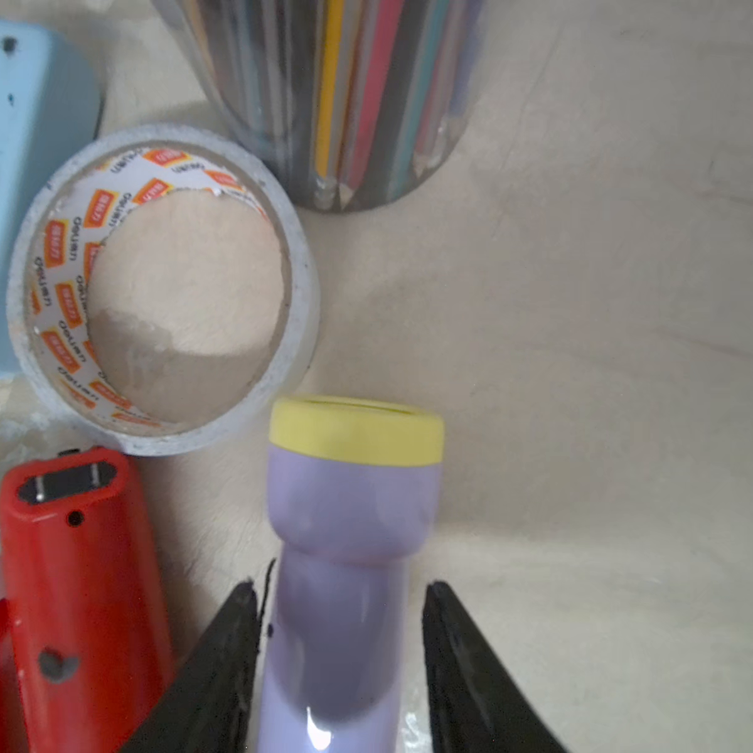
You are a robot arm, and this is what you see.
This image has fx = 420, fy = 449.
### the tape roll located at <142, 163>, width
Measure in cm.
9.2 centimetres

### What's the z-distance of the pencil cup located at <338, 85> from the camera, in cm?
9.2 centimetres

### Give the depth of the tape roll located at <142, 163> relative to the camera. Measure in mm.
132 millimetres

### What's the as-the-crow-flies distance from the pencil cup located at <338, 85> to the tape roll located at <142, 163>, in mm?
74 millimetres

